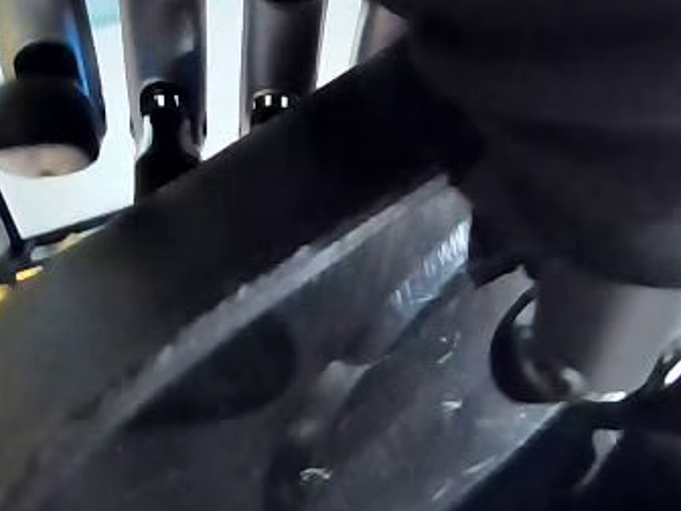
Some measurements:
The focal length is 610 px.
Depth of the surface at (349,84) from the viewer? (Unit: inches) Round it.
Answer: 3 in.
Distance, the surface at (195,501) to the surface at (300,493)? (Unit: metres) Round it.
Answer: 0.04 m.
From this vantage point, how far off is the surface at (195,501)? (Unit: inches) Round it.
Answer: 5 in.
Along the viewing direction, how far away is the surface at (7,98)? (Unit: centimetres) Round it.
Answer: 11 cm.
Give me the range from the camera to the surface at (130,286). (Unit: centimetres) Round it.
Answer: 8 cm.
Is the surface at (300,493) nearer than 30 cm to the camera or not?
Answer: Yes.
